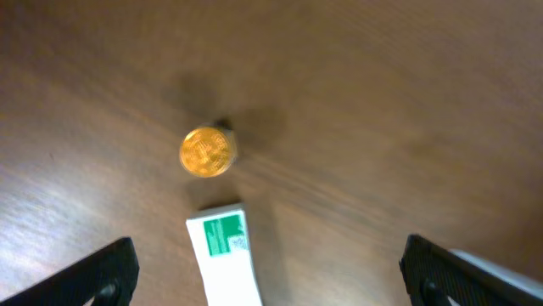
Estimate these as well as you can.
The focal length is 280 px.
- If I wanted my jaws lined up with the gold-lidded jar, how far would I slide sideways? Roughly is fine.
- 5 cm to the left
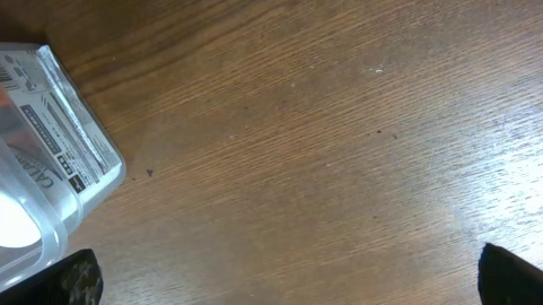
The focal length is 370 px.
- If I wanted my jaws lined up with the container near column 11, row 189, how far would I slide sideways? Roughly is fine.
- 12 cm to the left
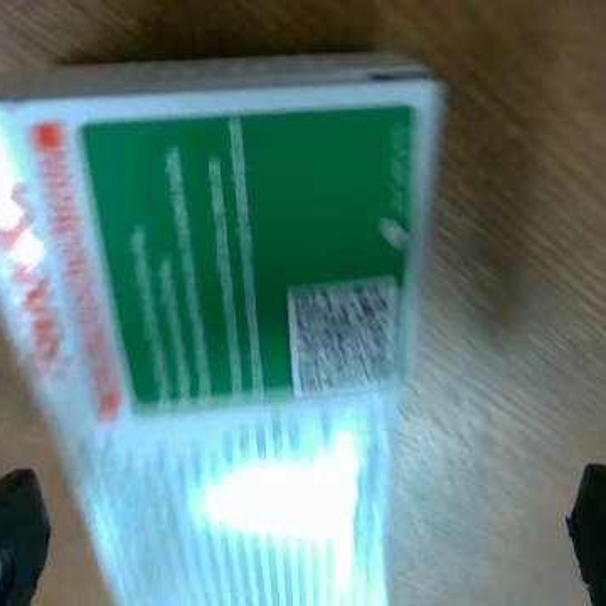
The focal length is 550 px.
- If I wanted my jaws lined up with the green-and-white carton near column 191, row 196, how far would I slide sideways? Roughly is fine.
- 1 cm to the left
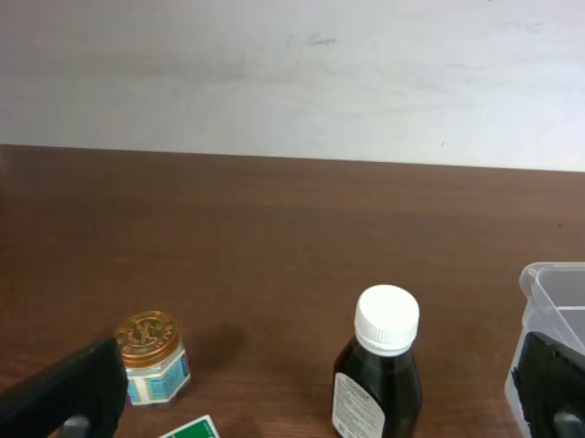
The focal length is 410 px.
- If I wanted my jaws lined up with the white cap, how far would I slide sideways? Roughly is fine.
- 3 cm to the right
